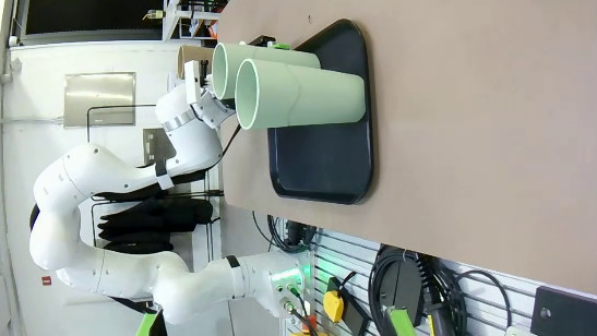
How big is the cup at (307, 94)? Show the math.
Physical size ≈ 17.1 cm
Opposite edges: (235, 94), (365, 94)
Apparent size = 365 − 235 = 130 px
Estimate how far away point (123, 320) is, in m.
4.059
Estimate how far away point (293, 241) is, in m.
1.015
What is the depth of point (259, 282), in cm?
99.9
